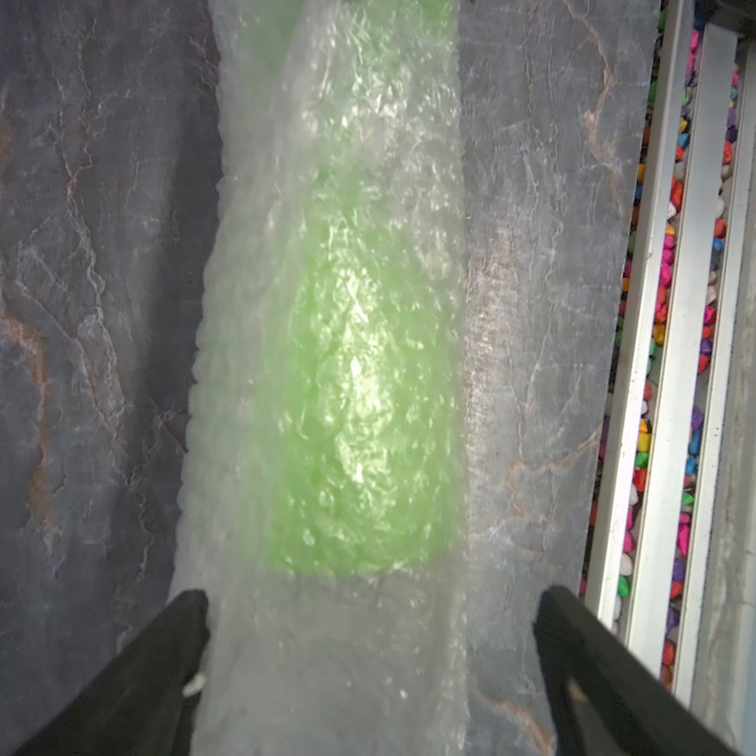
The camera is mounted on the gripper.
What's the approach-axis offset to the bubble wrap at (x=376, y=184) from the fingertips? Answer in a sentence. The approach depth from the fingertips to the bubble wrap is about 0.057 m.
Which way, and how far, should the hand shift sideways to be centered on the bubble wrap? Answer in a sentence. Taken left-right from the claw, the bubble wrap is located 0.002 m to the right.
